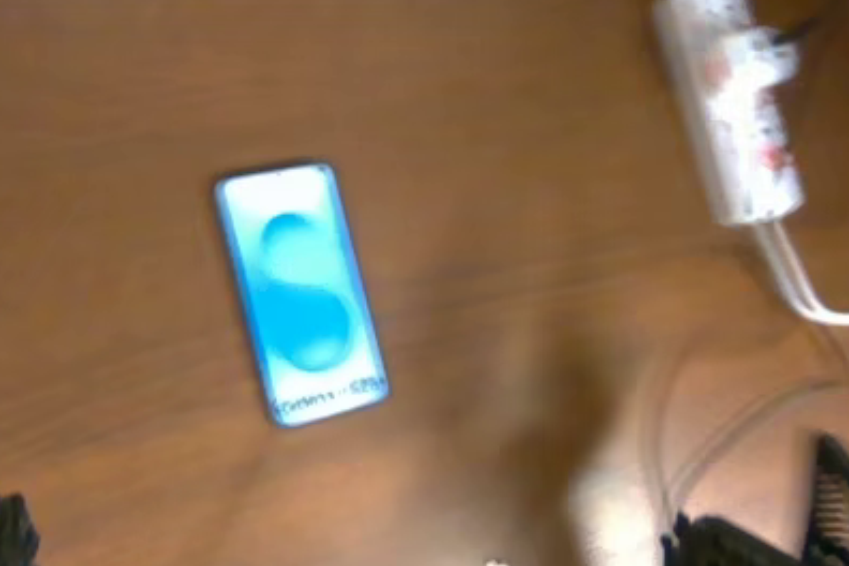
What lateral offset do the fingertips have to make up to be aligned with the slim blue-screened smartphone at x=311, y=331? For the slim blue-screened smartphone at x=311, y=331: 3.3 centimeters to the left.
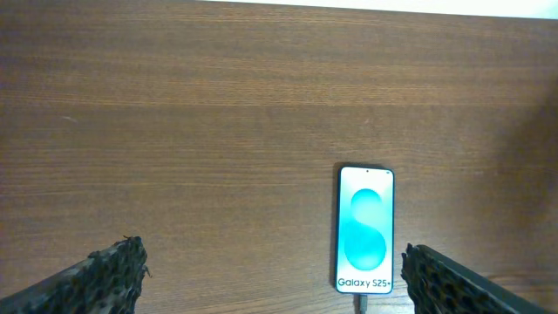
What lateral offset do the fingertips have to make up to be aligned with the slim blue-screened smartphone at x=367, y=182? For the slim blue-screened smartphone at x=367, y=182: 11.5 centimeters to the right.
